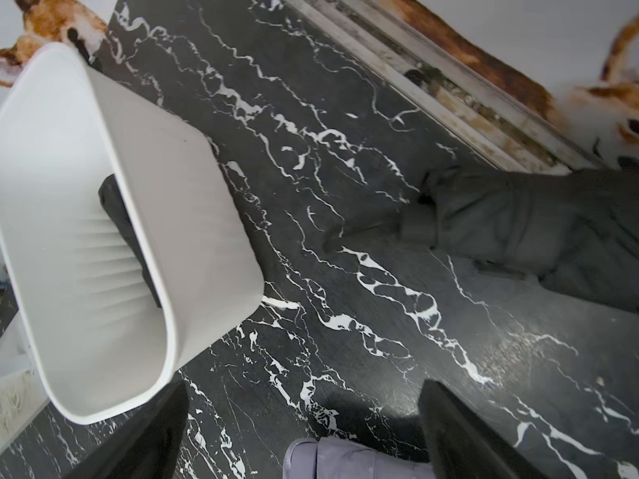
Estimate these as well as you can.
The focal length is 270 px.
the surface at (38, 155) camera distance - 24 cm.
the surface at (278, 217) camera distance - 28 cm.
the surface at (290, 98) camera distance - 27 cm.
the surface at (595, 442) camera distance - 20 cm.
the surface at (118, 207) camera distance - 27 cm.
